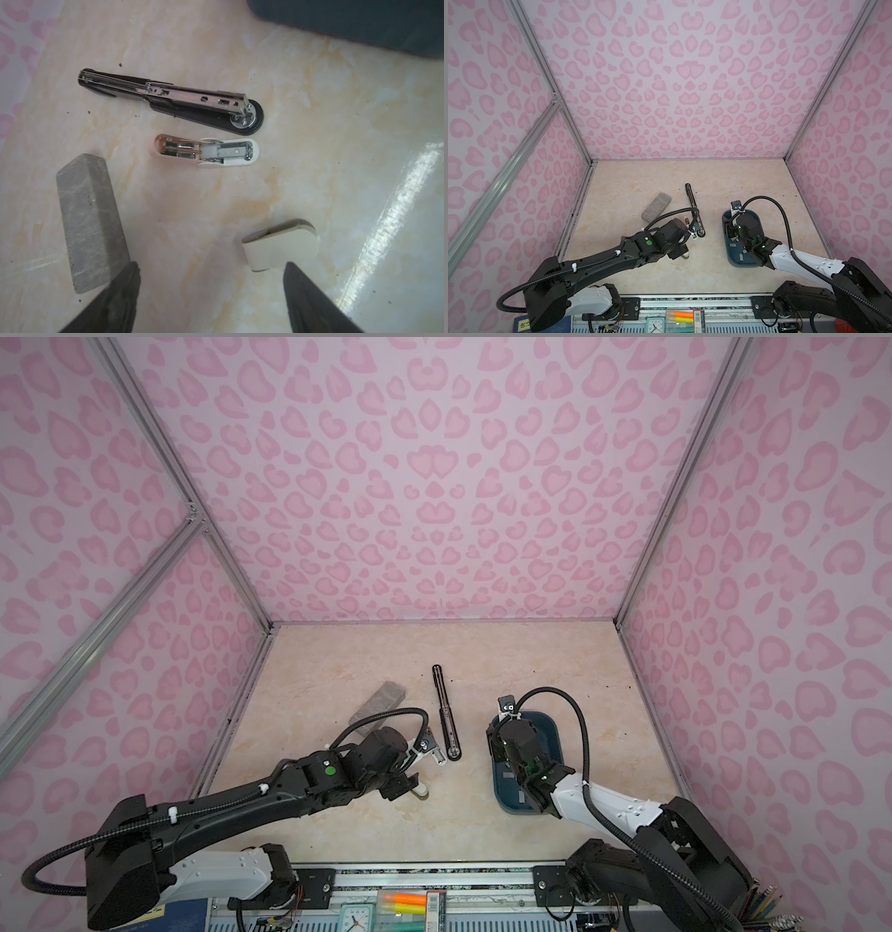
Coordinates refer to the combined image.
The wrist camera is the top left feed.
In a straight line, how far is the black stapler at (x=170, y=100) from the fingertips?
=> 0.185 m
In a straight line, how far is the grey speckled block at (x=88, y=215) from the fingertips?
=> 0.209 m
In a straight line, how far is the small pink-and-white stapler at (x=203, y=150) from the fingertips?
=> 0.126 m
